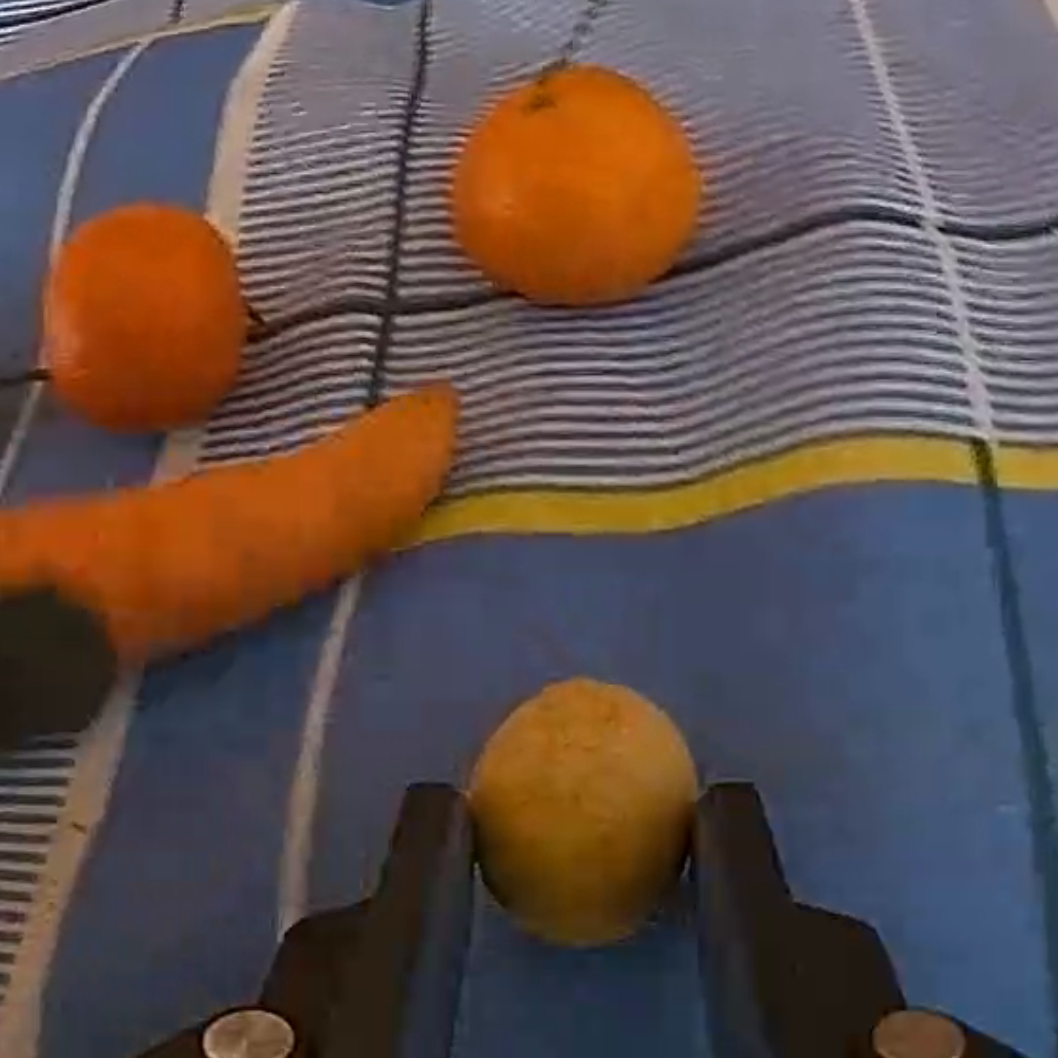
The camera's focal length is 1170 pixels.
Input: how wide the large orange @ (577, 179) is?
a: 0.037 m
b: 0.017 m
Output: a
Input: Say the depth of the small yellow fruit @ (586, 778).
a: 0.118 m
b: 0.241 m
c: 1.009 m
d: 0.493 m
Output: a
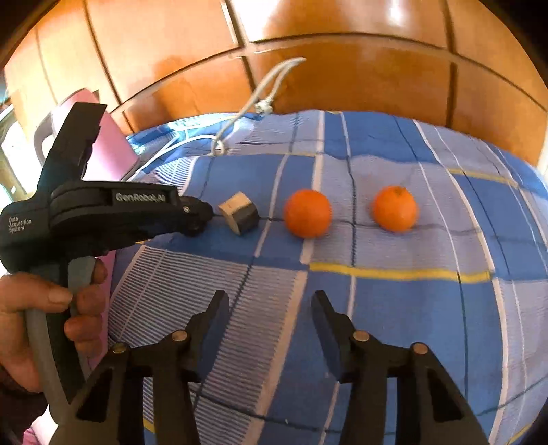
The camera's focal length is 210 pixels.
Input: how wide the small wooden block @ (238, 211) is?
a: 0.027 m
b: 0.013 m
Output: a
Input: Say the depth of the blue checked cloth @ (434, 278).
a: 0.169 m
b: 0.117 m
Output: b
